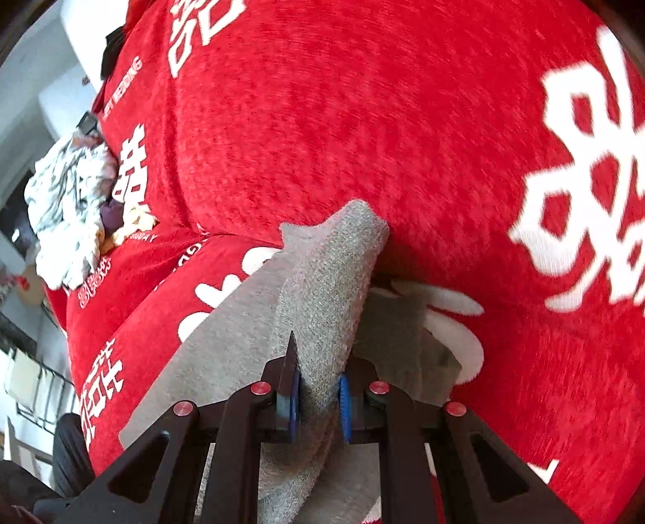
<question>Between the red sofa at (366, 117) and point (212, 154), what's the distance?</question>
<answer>19.7 centimeters</answer>
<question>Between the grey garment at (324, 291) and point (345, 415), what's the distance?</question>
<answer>5.6 centimeters</answer>
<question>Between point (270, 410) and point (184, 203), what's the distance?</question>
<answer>47.8 centimeters</answer>
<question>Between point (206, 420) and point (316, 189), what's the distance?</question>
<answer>18.1 centimeters</answer>
